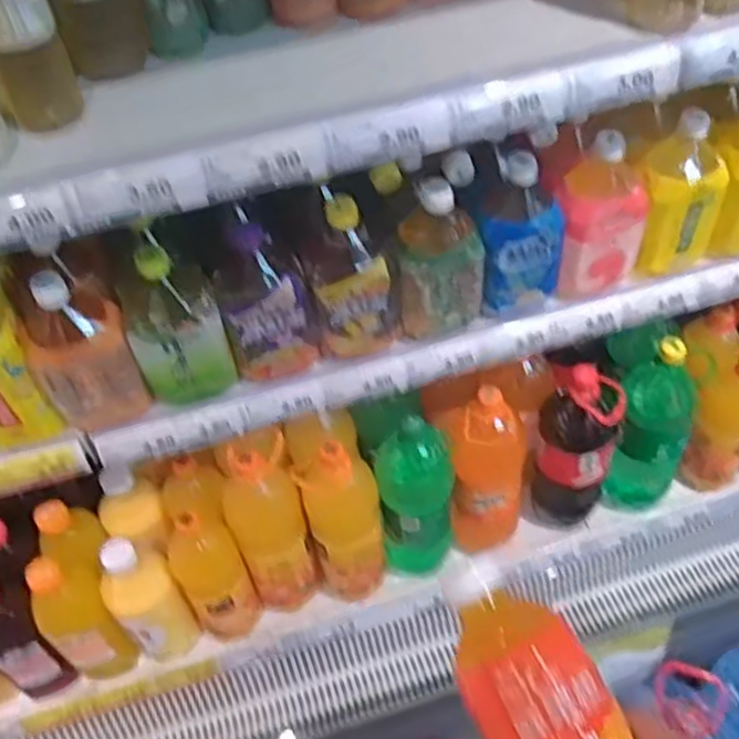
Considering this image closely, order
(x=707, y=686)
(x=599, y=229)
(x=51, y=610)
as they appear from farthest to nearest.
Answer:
1. (x=707, y=686)
2. (x=51, y=610)
3. (x=599, y=229)

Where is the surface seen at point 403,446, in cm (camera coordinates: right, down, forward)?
(4.1, 9.3, 94.9)

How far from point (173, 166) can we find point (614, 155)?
1.447 feet

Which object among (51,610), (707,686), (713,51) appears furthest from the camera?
(707,686)

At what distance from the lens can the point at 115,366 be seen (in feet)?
2.645

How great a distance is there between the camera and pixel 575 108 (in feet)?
2.277

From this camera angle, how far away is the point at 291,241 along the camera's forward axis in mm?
855

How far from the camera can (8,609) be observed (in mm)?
967

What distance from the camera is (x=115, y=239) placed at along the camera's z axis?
806 millimetres

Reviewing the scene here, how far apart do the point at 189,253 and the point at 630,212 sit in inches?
18.71

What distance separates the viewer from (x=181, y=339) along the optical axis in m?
0.800

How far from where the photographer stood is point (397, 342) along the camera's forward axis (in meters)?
0.895

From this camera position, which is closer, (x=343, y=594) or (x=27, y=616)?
(x=27, y=616)

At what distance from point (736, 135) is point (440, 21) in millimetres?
353

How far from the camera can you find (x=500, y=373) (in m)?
1.123

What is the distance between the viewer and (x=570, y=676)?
0.370 meters

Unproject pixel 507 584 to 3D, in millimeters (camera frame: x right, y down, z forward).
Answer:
(201, 313, 1146)

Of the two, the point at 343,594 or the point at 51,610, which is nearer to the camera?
the point at 51,610

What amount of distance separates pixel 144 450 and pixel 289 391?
17.5 centimetres

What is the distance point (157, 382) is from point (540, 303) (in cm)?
43.6

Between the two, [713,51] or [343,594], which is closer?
[713,51]

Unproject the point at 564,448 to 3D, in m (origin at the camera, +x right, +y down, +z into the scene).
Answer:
(0.256, 0.104, 1.031)

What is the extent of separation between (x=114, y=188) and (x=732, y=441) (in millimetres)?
900
